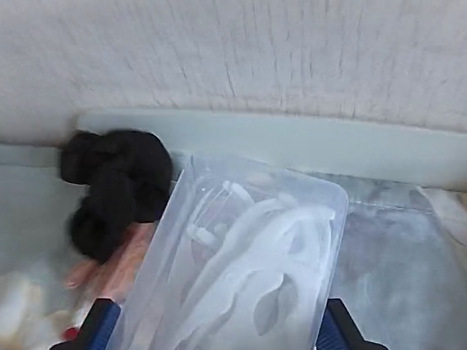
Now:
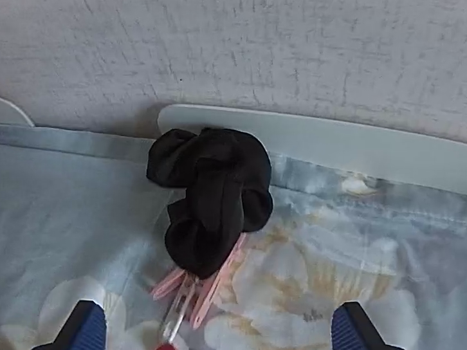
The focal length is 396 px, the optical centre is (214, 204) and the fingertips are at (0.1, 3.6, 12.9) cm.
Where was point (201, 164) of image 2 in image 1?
[96, 159]
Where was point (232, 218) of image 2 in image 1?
[118, 207]
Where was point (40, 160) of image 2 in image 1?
out of view
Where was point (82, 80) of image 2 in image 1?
[25, 95]
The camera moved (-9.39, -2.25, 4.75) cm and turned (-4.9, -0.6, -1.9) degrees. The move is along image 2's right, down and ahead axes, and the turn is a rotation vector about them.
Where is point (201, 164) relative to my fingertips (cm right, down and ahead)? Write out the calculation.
Same point in image 1: (96, 159)
Lens distortion: too large to triangulate
Estimated depth ≈ 16.3 cm
Right of the camera = (x − centre x) × depth / focal length = (201 − 214) × 16.3 / 396 = -0.5 cm
Down from the camera = (y − centre y) × depth / focal length = (164 − 204) × 16.3 / 396 = -1.6 cm
From the fingertips = (right, down, depth) − fingertips = (-0.5, -1.6, 16.3) − (0.1, 3.6, 12.9) = (-0.6, -5.2, 3.4) cm
Between the fingers? no
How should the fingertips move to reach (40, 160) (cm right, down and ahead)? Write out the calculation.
Same point in image 1: out of view, so can't triangulate
Estimated depth ≈ 23.8 cm
Right of the camera ≈ -11.3 cm
Down from the camera ≈ -2.9 cm
From the fingertips = (right, down, depth) − fingertips = (-11.3, -2.9, 23.8) − (0.1, 3.6, 12.9) = (-11.4, -6.5, 10.9) cm
Between the fingers? no
